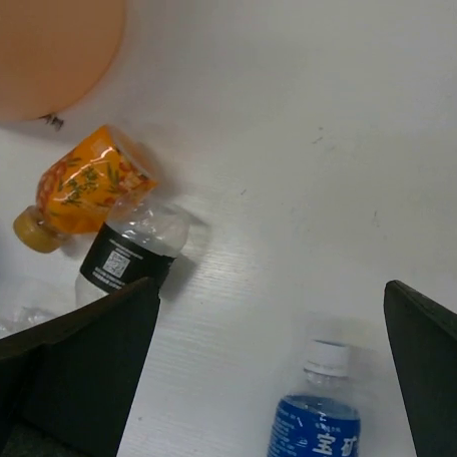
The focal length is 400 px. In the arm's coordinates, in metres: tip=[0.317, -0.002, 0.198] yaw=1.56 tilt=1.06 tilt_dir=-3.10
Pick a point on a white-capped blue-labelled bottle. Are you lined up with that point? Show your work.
White-capped blue-labelled bottle: pixel (317, 423)
Spot straight below the gripper: (299, 301)
Error right in the image ≈ 0.015 m
Error up in the image ≈ -0.082 m
Image right, in the arm's axes = (cos(yaw), sin(yaw)) = (cos(1.56), sin(1.56)) = (0.011, 1.000)
Image up, in the arm's axes = (-sin(yaw), cos(yaw)) = (-1.000, 0.011)
Move = error right · image right + error up · image up = 0.015 · (0.011, 1.000) + (-0.082) · (-1.000, 0.011) = (0.082, 0.014) m
Target = tip + move = (0.317, -0.002) + (0.082, 0.014) = (0.399, 0.012) m
Length of the move = √(0.082² + 0.014²) = 0.083 m
Lined up (within 0.02 m)? 0.083 ≥ 0.02, so no
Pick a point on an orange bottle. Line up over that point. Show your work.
Orange bottle: pixel (80, 187)
Spot straight below the gripper: (299, 301)
Error right in the image ≈ -0.167 m
Error up in the image ≈ 0.085 m
Image right, in the arm's axes = (cos(yaw), sin(yaw)) = (cos(1.56), sin(1.56)) = (0.011, 1.000)
Image up, in the arm's axes = (-sin(yaw), cos(yaw)) = (-1.000, 0.011)
Move = error right · image right + error up · image up = -0.167 · (0.011, 1.000) + 0.085 · (-1.000, 0.011) = (-0.087, -0.166) m
Target = tip + move = (0.317, -0.002) + (-0.087, -0.166) = (0.230, -0.168) m
Length of the move = √((-0.087)² + (-0.166)²) = 0.187 m
Lined up already (within 0.02 m)? 0.187 ≥ 0.02, so no
